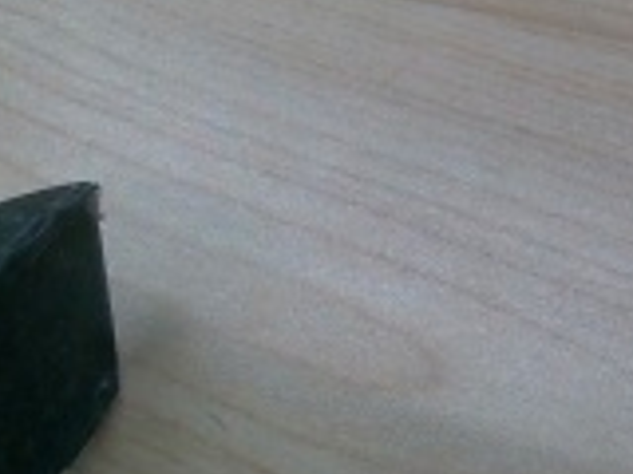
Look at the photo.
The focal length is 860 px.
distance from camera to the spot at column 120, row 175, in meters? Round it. 0.12 meters
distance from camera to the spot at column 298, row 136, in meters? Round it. 0.11 meters
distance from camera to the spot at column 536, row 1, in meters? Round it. 0.11 meters
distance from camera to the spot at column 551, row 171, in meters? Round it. 0.11 meters
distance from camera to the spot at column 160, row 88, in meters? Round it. 0.12 meters
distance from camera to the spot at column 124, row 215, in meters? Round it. 0.11 meters
